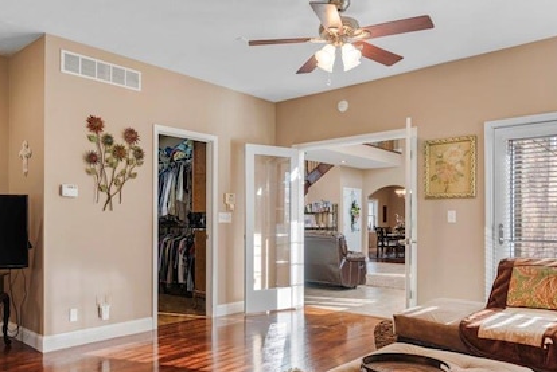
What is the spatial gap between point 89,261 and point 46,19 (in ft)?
7.12

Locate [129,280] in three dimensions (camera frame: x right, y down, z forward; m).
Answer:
(-1.56, 0.99, 4.46)

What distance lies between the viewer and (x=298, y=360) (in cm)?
356

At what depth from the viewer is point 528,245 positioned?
4307 millimetres

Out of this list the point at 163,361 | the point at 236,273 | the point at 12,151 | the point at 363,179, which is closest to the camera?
the point at 163,361

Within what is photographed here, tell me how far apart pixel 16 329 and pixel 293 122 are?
4.21 metres

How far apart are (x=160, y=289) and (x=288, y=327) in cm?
302

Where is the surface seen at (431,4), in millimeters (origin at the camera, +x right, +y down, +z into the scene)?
(1173, -1393, 3610)

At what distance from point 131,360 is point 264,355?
1.13 m

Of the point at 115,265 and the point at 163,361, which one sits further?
the point at 115,265

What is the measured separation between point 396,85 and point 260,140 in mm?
1935

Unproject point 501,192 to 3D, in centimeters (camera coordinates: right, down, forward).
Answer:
(220, 8, 451)

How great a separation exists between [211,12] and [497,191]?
3.20m

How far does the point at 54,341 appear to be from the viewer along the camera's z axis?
3.79 metres

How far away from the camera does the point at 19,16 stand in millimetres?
3630

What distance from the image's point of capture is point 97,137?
4.29 m

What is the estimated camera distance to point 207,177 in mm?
5490

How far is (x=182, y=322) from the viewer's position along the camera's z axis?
16.2ft

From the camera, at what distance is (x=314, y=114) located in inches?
238

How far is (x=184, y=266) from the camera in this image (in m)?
6.36

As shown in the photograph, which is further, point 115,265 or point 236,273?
point 236,273

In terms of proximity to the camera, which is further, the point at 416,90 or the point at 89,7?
the point at 416,90

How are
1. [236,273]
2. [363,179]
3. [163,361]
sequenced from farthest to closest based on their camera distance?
[363,179]
[236,273]
[163,361]
